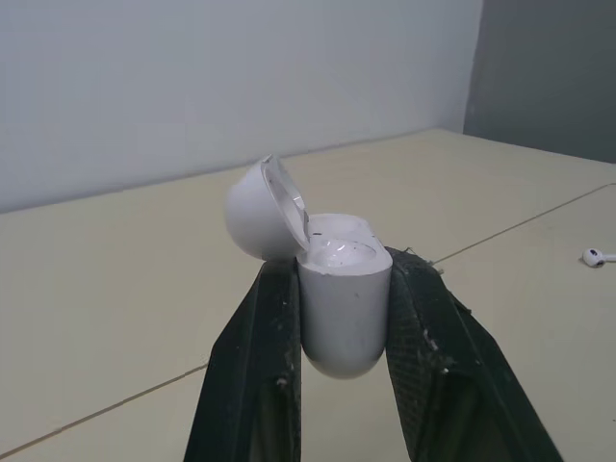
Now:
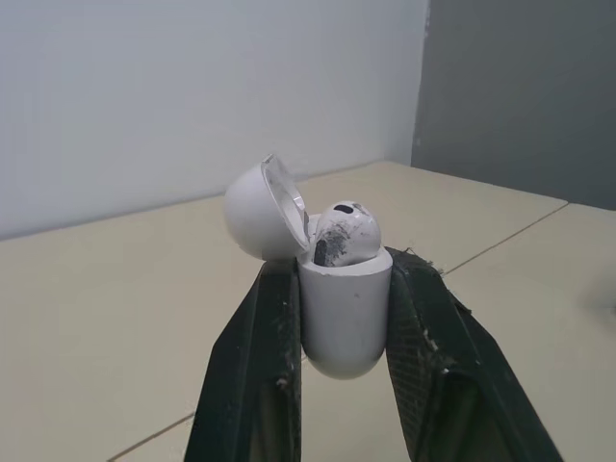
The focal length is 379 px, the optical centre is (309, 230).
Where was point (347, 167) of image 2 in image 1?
[394, 135]
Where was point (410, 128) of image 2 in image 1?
[464, 93]
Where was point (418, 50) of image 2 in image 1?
out of view
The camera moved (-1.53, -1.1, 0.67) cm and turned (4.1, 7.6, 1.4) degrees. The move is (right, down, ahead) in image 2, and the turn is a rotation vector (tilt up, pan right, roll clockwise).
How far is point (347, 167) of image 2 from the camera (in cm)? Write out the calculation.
Match in image 1: (394, 135)
Lens distortion: small
Corrected for the turn = (394, 135) rotated by (-4.1, -7.6, -1.4) degrees = (340, 164)
Parallax in x = 340 - 347 = -7 px, too small to triangulate
Estimated depth: about 82.6 cm
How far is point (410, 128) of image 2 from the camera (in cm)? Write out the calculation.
Match in image 1: (464, 93)
Lens distortion: small
Corrected for the turn = (464, 93) rotated by (-4.1, -7.6, -1.4) degrees = (402, 125)
Parallax in x = 402 - 410 = -8 px, too small to triangulate
Estimated depth: about 90.6 cm
